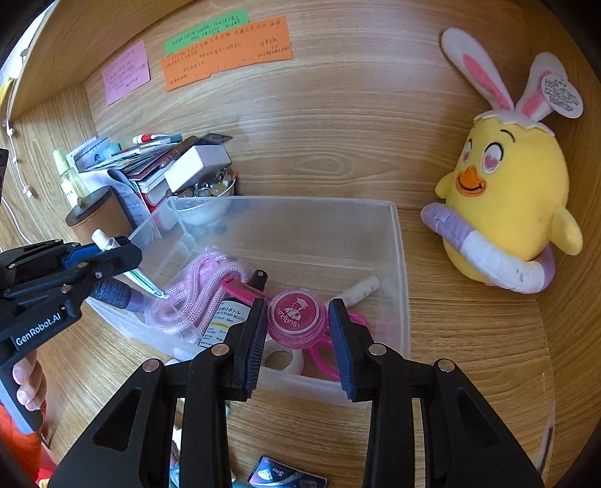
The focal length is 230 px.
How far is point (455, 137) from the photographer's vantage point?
0.710 ft

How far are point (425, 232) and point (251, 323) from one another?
257 millimetres

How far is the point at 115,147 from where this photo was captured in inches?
13.23

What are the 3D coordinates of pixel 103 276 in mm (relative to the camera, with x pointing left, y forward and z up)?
(122, 109, -17)

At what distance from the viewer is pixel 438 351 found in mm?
155

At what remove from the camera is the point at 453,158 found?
0.23 metres

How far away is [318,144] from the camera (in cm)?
28.2

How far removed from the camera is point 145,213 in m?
0.30

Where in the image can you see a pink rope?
(195, 297)

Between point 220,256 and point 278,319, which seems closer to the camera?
point 278,319

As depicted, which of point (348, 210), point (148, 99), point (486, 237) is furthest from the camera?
point (148, 99)

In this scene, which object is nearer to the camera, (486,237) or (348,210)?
(486,237)

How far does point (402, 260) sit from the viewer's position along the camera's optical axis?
5.55 inches

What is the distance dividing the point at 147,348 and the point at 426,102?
1.352 ft

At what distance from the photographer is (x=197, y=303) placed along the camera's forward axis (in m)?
0.19

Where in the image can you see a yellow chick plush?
[511,195]

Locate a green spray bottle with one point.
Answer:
(68,176)

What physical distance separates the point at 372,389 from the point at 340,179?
11.26 inches

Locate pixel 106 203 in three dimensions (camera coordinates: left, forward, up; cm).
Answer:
(25.7, 23.2, 6.2)

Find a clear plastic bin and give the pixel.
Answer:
[398,263]

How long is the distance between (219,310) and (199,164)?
194mm

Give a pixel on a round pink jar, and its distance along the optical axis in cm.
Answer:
[297,317], 11.2 cm

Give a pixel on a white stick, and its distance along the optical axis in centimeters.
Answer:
[361,287], 19.9 centimeters
